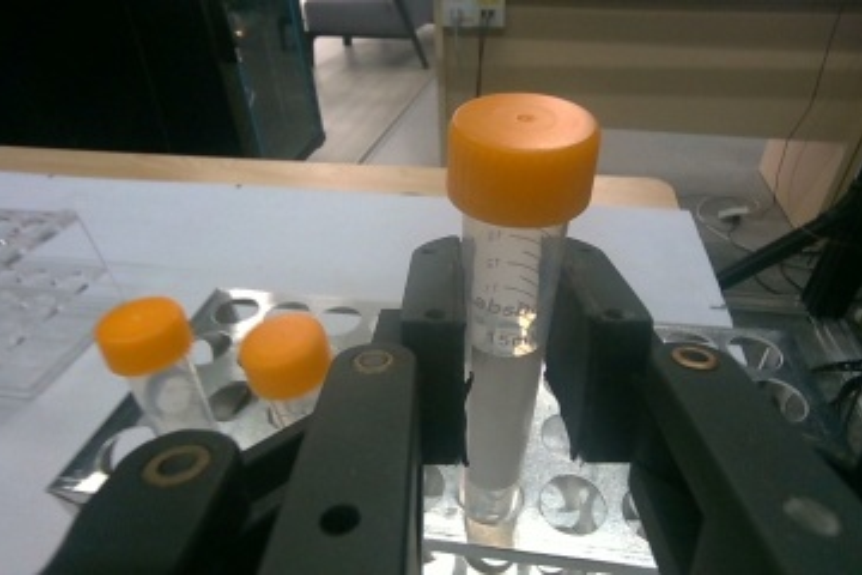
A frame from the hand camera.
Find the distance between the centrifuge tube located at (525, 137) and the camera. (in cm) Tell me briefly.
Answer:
6.1 cm.
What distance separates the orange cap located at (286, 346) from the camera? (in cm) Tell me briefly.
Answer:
Roughly 12.3 cm.
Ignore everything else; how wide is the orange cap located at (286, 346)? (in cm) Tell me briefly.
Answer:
Something like 1.9 cm.
